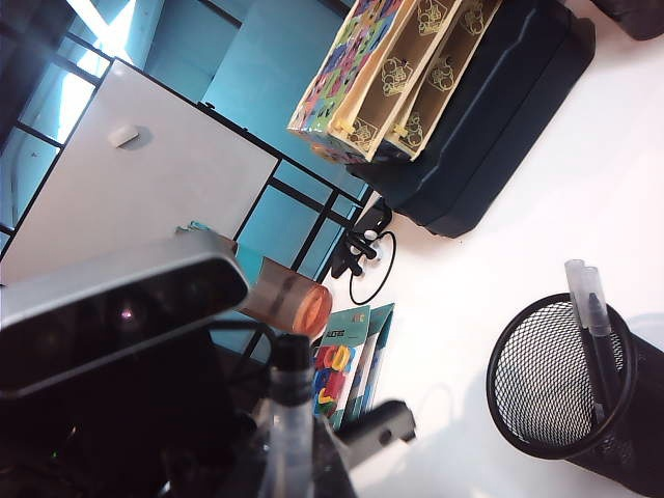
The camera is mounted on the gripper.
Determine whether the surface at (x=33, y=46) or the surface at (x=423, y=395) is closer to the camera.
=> The surface at (x=423, y=395) is the nearer one.
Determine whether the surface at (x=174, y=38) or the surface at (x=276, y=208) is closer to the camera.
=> The surface at (x=276, y=208) is the nearer one.
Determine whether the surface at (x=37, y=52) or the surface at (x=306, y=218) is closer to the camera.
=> The surface at (x=306, y=218) is the nearer one.
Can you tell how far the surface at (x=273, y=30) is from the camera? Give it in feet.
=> I'd say 9.0 feet.
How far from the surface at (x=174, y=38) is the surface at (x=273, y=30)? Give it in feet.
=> Estimated: 4.9 feet.
